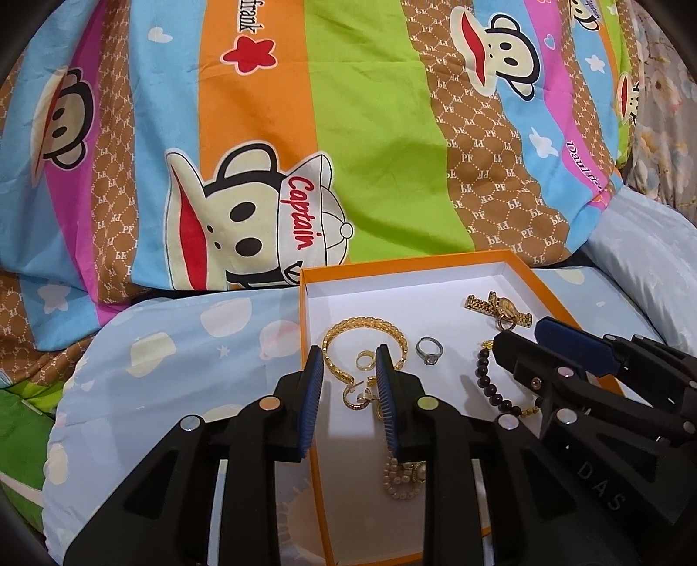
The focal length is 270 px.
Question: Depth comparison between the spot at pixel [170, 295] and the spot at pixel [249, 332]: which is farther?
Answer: spot at pixel [170, 295]

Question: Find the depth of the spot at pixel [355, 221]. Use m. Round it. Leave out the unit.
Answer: 0.29

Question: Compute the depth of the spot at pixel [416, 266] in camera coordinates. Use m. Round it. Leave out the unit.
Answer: 0.23

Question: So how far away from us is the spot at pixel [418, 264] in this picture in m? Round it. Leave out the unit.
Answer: 0.23

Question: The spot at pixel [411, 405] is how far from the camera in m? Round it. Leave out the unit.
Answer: 0.08

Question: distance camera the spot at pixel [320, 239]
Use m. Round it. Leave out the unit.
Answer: 0.27

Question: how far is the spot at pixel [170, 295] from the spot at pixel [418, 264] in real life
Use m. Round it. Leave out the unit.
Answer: 0.28

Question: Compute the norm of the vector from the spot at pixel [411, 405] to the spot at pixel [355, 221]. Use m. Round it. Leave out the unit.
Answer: 0.23

